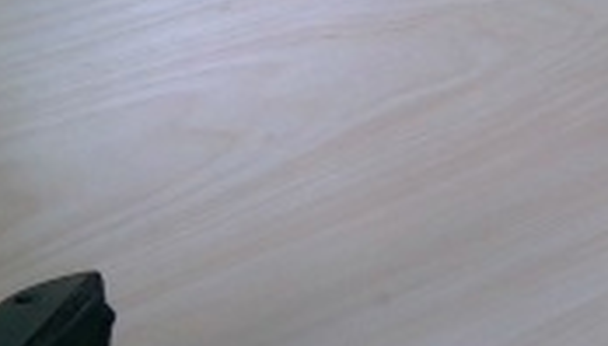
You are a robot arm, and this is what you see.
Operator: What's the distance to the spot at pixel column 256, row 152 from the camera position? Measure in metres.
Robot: 0.318 m
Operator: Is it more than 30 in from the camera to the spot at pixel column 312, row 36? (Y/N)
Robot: N
